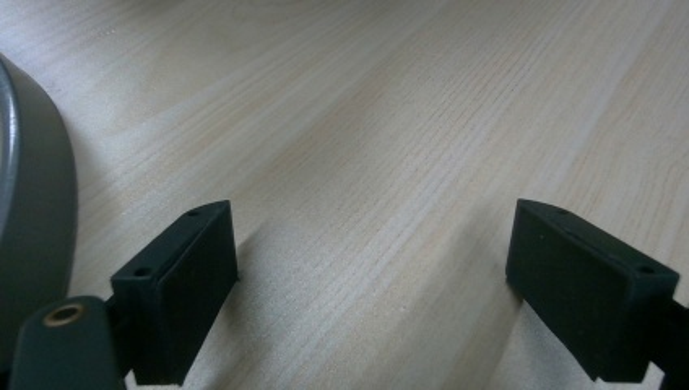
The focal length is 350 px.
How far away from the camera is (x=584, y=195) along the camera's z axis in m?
0.118

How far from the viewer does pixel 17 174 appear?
9.4 centimetres

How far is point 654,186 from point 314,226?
0.117 meters

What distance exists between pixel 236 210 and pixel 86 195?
50mm

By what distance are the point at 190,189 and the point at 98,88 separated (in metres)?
0.065

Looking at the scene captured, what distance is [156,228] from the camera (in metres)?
0.110

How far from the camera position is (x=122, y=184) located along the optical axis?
0.118 metres

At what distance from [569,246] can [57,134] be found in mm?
156

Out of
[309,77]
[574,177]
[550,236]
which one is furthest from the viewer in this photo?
[309,77]

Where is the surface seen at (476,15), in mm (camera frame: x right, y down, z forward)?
(62, -84, 163)

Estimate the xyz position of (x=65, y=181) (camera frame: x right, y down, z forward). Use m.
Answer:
(-0.089, -0.005, 0.112)

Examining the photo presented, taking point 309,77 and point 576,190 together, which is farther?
point 309,77

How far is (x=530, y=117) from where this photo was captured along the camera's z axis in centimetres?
13.4

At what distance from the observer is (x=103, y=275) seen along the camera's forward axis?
0.103 meters

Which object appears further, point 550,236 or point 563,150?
point 563,150

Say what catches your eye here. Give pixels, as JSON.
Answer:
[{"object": "ring", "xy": [33, 220]}]

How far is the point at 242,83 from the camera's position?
141 mm

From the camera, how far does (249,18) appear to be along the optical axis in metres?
0.160
